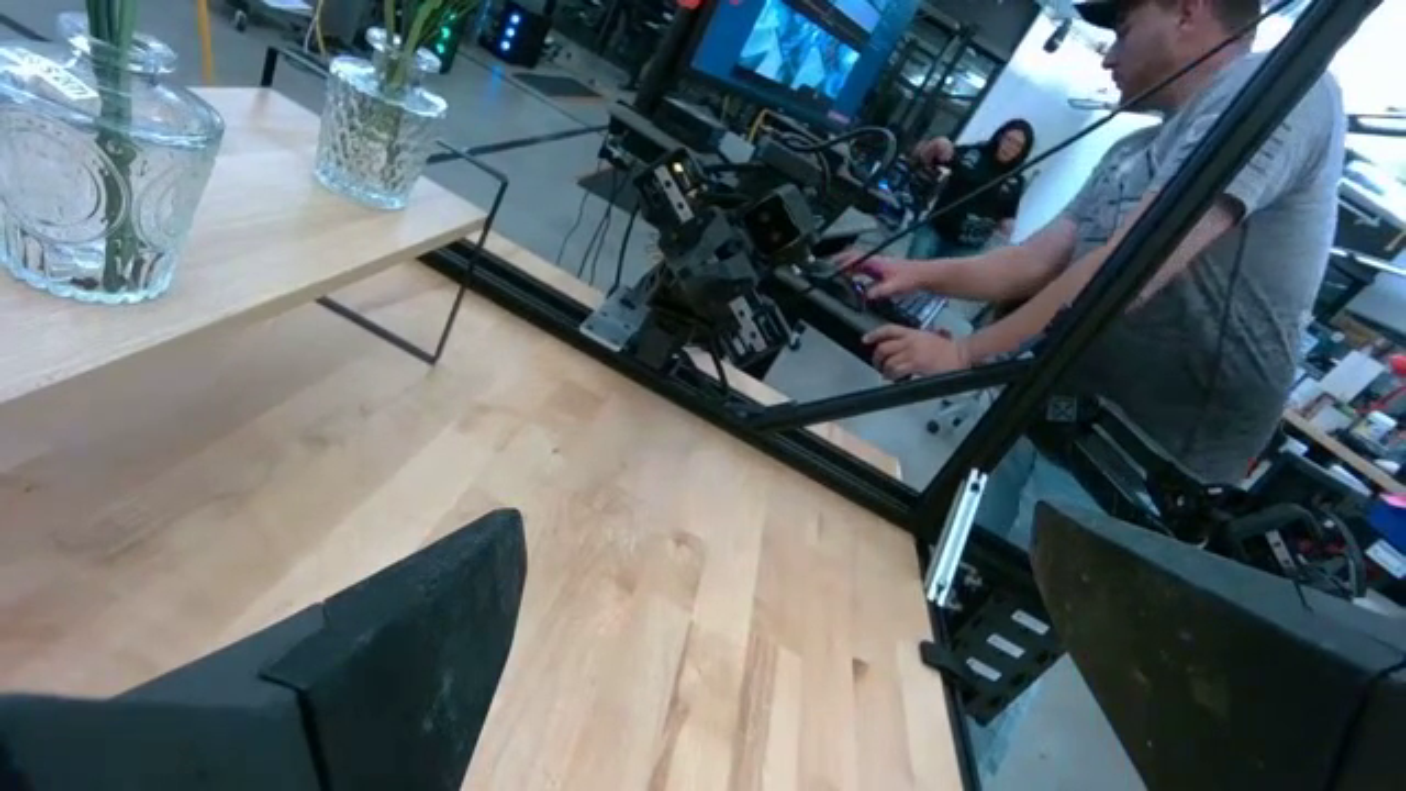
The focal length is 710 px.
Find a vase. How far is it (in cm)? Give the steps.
Pixel: (110, 135)
Edges: (112, 45), (112, 302)
Size in pixels = 302 − 45 = 257 px
Physical size ≈ 9.6 cm
Depth = focal length × physical size ÷ size in pixels = 710 × 9.6 ÷ 257 = 26.5 cm
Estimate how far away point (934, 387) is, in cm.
74.1
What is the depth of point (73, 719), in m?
0.040
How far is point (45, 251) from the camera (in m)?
0.266
